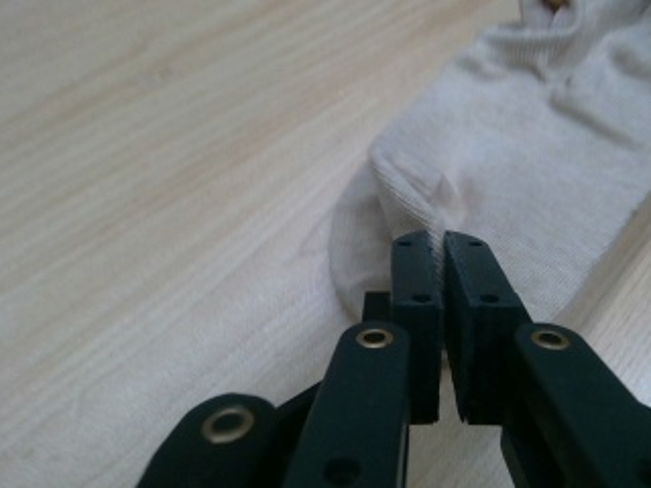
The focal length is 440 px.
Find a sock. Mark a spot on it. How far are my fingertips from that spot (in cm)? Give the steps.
Where the fingertips would meet: at (430, 273), depth ≈ 11.4 cm
Sock: at (519, 159), depth ≈ 16.4 cm
Forward = object depth - fingertip depth = 16.4 - 11.4 = 5.0 cm
Right of the fingertips ≈ 3.8 cm
Down from the fingertips ≈ -3.9 cm
Total distance = sqrt(forward^2 + right^2 + down^2) = sqrt(5.0^2 + 3.8^2 + (-3.9)^2) = 7.4 cm
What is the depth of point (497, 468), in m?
0.119
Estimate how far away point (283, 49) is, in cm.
19.7
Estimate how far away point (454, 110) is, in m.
0.171
